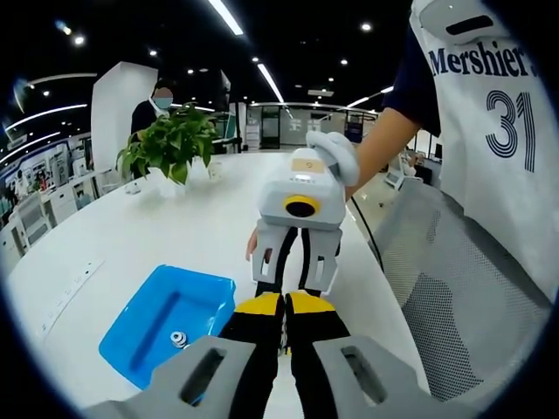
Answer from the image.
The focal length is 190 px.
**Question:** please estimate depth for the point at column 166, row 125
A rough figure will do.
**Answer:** about 51 cm

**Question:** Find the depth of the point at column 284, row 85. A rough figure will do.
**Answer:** about 440 cm

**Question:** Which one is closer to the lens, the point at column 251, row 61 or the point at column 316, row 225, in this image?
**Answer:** the point at column 316, row 225

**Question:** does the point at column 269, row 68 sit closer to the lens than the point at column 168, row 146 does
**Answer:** no

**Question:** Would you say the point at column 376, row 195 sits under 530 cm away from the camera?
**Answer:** yes

